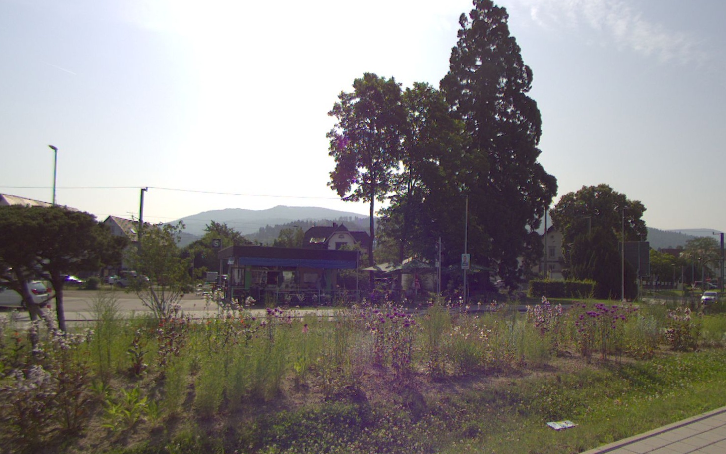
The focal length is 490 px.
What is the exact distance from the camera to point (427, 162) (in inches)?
1346

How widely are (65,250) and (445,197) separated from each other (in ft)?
107

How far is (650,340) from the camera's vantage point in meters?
9.46

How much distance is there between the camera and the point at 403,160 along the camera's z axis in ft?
133

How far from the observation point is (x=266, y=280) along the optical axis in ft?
111

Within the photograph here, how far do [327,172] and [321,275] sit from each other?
412 inches

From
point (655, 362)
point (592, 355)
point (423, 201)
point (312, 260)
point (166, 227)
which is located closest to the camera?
point (655, 362)

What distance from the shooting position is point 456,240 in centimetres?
3349

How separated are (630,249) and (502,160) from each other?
24112mm

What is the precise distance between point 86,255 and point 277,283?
27312 millimetres

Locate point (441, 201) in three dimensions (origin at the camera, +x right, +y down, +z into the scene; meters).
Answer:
(6.24, -1.97, 38.82)

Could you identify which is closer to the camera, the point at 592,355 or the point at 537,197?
the point at 592,355

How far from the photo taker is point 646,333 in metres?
8.64

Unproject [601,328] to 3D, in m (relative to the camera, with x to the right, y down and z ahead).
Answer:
(3.66, 1.50, 7.38)

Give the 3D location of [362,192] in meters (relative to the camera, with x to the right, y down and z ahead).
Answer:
(0.01, -2.56, 38.36)

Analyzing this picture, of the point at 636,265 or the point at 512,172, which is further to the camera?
the point at 636,265

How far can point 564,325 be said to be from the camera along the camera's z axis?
31.3 feet

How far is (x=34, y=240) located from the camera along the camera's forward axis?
21.8 feet

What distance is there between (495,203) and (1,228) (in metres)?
41.8

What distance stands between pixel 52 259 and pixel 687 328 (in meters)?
11.6

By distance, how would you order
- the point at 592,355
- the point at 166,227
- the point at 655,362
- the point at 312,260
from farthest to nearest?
the point at 312,260 > the point at 166,227 > the point at 592,355 > the point at 655,362

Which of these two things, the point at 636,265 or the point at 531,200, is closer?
the point at 531,200

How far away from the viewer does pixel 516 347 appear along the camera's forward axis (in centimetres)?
697
